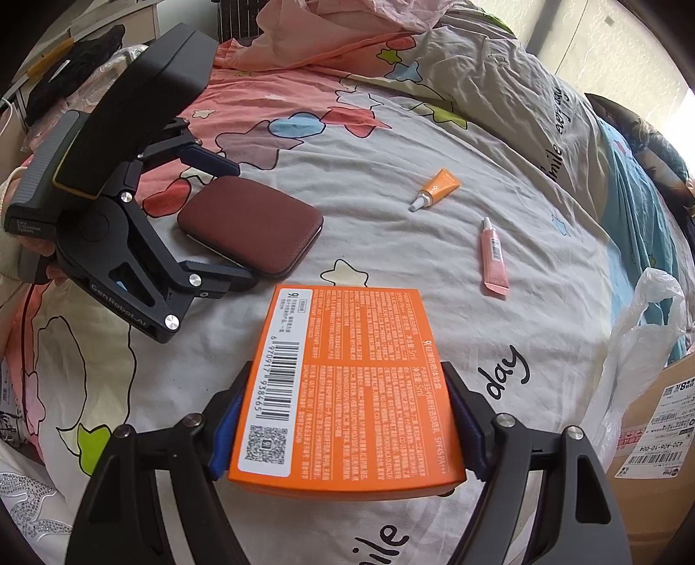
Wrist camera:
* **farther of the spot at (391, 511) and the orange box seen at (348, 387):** The spot at (391, 511).
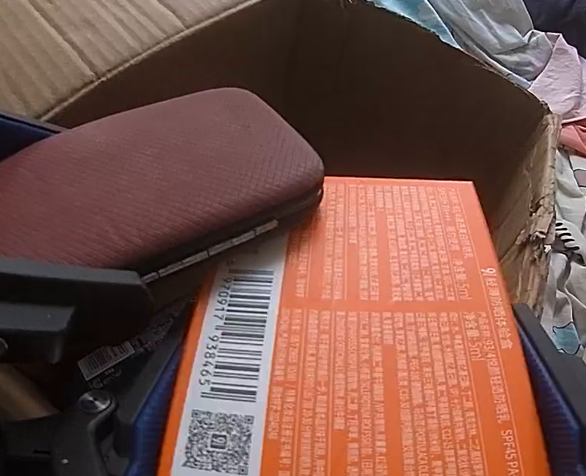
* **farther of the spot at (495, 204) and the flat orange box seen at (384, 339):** The spot at (495, 204).
